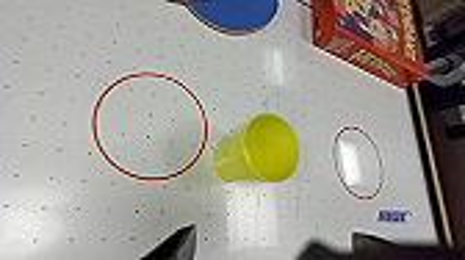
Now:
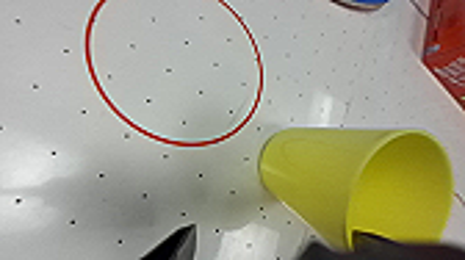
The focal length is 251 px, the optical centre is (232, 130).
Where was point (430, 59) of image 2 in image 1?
[318, 41]
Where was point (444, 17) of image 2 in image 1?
[321, 3]
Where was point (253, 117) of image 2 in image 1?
[207, 142]
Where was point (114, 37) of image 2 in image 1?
[110, 132]
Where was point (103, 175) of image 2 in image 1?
[138, 210]
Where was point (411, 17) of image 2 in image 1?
[297, 13]
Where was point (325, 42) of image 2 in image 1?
[238, 68]
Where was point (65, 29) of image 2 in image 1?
[83, 141]
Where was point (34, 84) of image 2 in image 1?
[83, 179]
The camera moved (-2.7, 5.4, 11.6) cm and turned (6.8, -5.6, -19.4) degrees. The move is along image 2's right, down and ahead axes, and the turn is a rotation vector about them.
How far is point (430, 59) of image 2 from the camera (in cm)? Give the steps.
Same point in image 1: (318, 41)
Lens distortion: small
Without the rotation = (318, 41) rotated by (-6.8, 5.6, 19.4) degrees = (364, 107)
Parallax in x = 364 - 430 = -66 px
Pixels from centre = 364 - 232 = 132 px
Depth = (focal length · move right - pixels from centre · move ahead) / parallax = (251 · (-2.7) - 132 · 11.6) / (-66) = (-677.7 - 1531.2) / (-66) = -2208.9 / (-66) = 33.5 cm
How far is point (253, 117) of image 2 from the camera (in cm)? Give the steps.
Same point in image 1: (207, 142)
Lens distortion: small
Without the rotation = (207, 142) rotated by (-6.8, 5.6, 19.4) degrees = (223, 167)
Parallax in y = 167 - 117 = 50 px
Pixels from centre = 167 - 130 = 37 px
Depth = (focal length · move down - pixels from centre · move ahead) / parallax = (251 · 5.4 - 37 · 11.6) / 50 = (1355.4 - 429.2) / 50 = 926.2 / 50 = 18.5 cm
